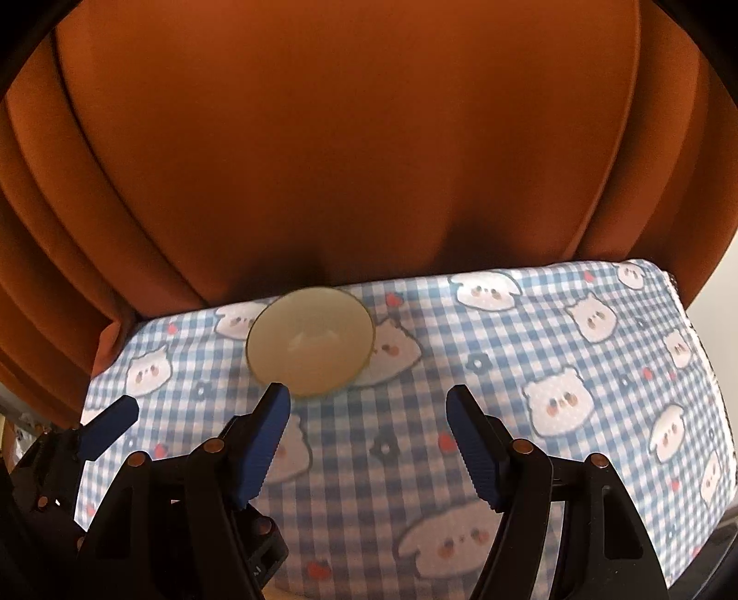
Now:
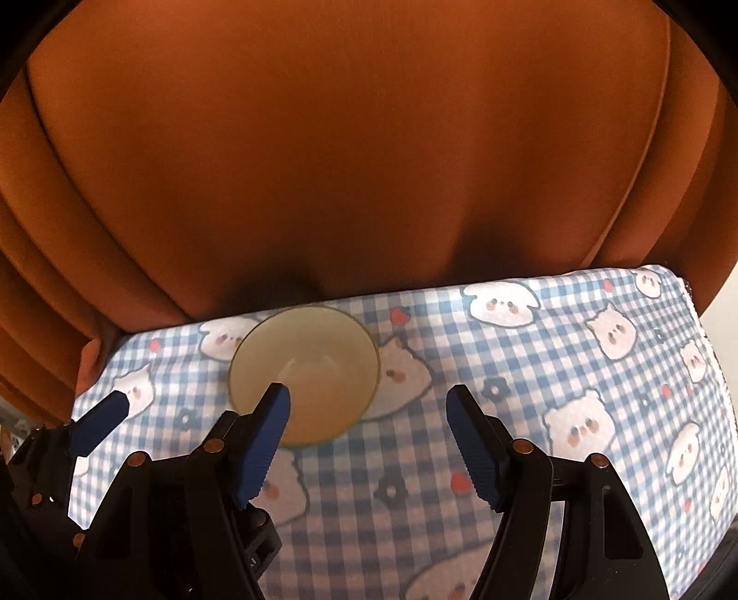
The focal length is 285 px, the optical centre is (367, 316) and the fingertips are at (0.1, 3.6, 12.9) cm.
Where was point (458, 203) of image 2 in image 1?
[443, 201]
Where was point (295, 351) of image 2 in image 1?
[303, 327]
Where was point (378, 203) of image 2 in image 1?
[374, 202]
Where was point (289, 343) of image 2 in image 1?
[297, 320]
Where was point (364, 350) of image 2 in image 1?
[363, 326]
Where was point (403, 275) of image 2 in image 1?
[397, 264]
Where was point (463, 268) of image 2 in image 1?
[450, 258]
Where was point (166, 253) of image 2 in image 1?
[189, 242]
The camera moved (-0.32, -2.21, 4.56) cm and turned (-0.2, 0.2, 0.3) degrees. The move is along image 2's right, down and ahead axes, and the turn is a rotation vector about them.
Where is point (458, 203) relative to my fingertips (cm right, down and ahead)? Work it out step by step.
Same point in image 1: (443, 201)
Lens distortion: small
Without the rotation = (443, 201) rotated by (0.2, -0.2, -0.3) degrees = (441, 200)
Shift in x = 441 - 458 = -17 px
Pixels from centre = 441 - 367 = 74 px
Depth = (focal length * move right - pixels from centre * move ahead) / shift = (285 * (-0.32) - 74 * 4.56) / (-17) = (-91.2 - 337.44) / (-17) = -428.64 / (-17) = 25.2 cm
Right of the camera ~ 8.9 cm
Down from the camera ~ -11.1 cm
From the fingertips = (right, down, depth) - fingertips = (8.9, -11.1, 25.2) - (0.1, 3.6, 12.9) = (8.8, -14.7, 12.3) cm
Would the fingertips close on that exact spot? no
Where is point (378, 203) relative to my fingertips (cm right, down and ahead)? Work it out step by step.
Same point in image 1: (374, 202)
Lens distortion: small
Without the rotation = (374, 202) rotated by (0.2, -0.2, -0.3) degrees = (372, 201)
Shift in x = 372 - 378 = -6 px, too small to triangulate
Depth by eye ~ 24.3 cm
Right of the camera ~ 1.0 cm
Down from the camera ~ -10.2 cm
From the fingertips = (right, down, depth) - fingertips = (1.0, -10.2, 24.3) - (0.1, 3.6, 12.9) = (0.9, -13.8, 11.4) cm
Would the fingertips close on that exact spot? no
